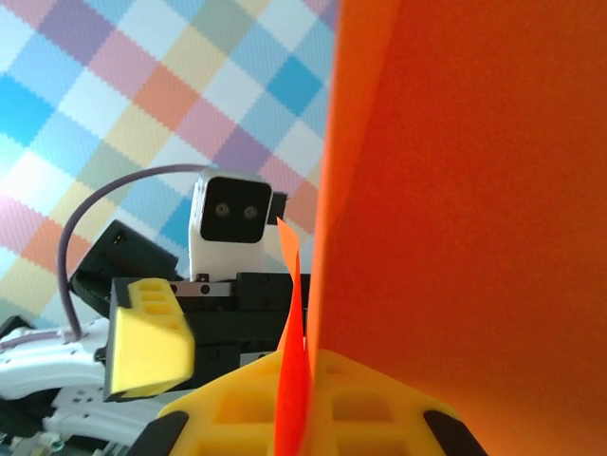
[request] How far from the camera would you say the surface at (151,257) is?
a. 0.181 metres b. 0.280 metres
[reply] b
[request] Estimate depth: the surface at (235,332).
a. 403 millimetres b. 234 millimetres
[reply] b
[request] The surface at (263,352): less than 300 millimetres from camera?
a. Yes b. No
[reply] a
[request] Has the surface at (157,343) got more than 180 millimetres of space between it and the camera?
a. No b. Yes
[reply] a
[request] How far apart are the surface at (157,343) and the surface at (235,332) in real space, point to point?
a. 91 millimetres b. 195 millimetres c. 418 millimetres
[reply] a
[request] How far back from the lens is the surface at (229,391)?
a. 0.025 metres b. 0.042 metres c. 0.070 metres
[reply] c
